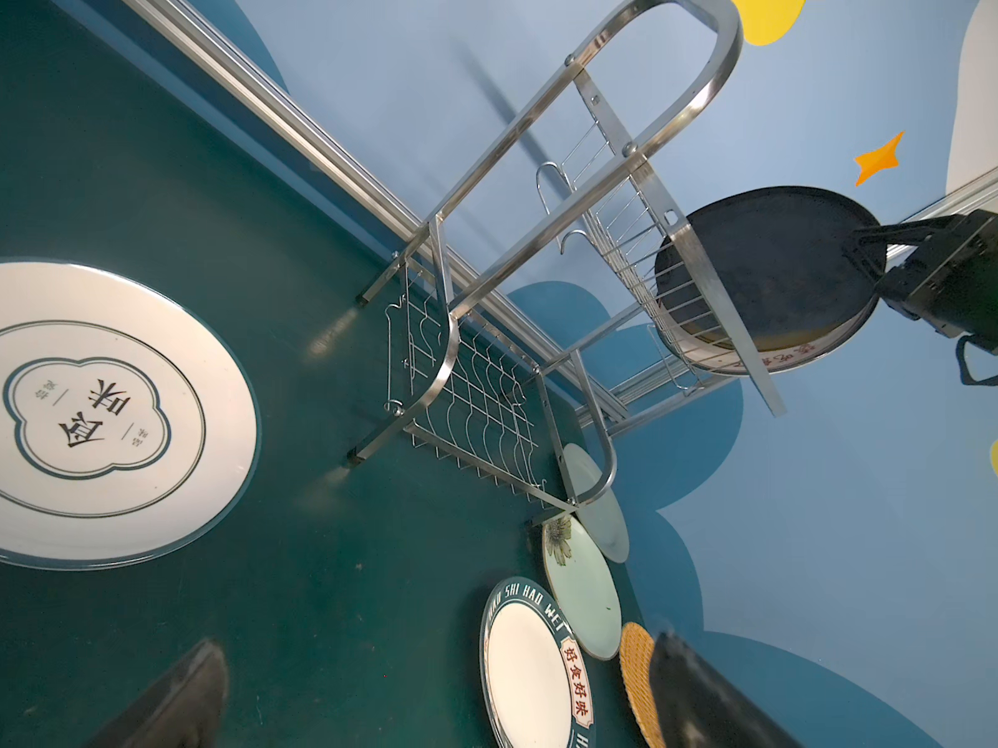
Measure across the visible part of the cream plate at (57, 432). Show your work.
Real size ≈ 18.5 cm
Edge pixels: (38, 566), (68, 264)
Size in pixels = √((68 − 38)² + (566 − 264)²) = 303 px
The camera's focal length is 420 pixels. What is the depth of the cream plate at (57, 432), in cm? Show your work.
Depth = focal length × real size ÷ size in pixels = 420 × 18.5 ÷ 303 = 25.6 cm
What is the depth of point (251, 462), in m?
0.310
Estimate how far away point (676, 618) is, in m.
0.757
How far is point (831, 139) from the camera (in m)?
0.592
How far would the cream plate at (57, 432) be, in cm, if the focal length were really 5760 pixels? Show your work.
Depth = focal length × real size ÷ size in pixels = 5760 × 18.5 ÷ 303 = 351.7 cm
